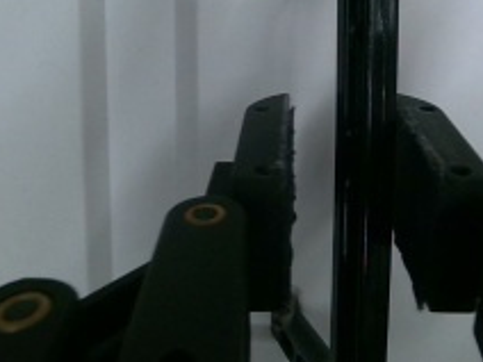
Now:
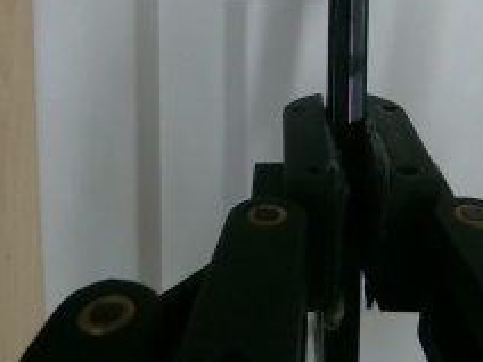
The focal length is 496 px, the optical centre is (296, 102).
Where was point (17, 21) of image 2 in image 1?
out of view
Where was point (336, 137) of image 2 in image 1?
moved
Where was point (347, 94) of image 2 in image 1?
moved
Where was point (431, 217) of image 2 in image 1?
on the gripper
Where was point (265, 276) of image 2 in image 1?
on the gripper
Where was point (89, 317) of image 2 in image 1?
on the gripper
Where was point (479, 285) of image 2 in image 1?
on the gripper
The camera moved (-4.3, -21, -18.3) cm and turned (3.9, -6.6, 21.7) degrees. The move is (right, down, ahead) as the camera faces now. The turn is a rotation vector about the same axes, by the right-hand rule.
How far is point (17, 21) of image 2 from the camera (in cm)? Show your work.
Same point in image 1: out of view, so can't triangulate
Depth by eye ~ 35.3 cm
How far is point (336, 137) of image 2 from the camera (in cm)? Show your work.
Same point in image 1: it moved, so can't triangulate
Depth by eye ~ 10.0 cm
